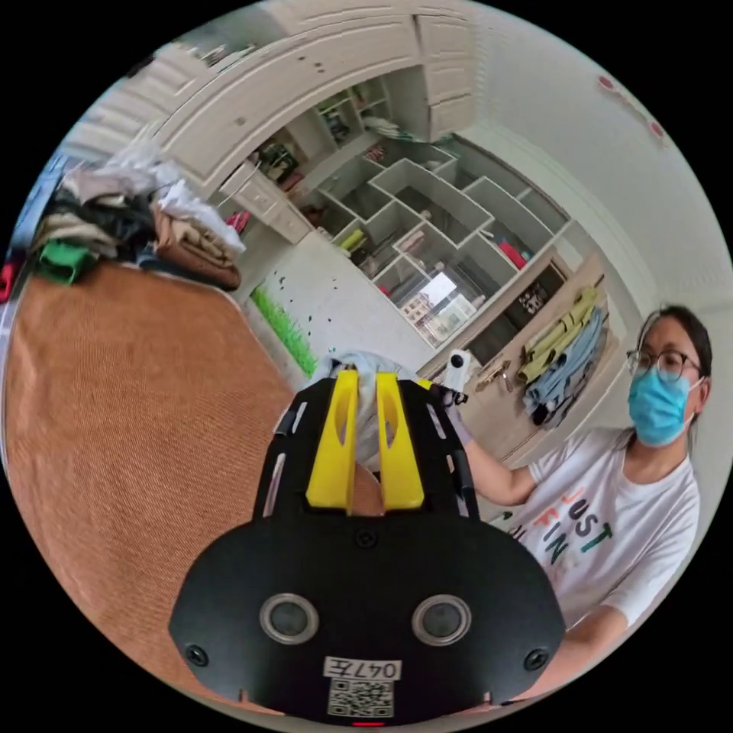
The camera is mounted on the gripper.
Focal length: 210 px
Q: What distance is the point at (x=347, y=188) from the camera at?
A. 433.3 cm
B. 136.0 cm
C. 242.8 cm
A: C. 242.8 cm
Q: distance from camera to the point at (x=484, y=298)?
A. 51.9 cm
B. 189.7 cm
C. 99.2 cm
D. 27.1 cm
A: B. 189.7 cm
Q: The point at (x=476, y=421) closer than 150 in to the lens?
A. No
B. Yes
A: B. Yes
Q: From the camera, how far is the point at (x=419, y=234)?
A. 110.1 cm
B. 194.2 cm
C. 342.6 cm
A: B. 194.2 cm
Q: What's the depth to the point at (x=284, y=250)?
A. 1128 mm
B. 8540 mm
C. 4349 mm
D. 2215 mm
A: D. 2215 mm
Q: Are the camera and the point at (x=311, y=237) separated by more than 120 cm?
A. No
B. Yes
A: B. Yes
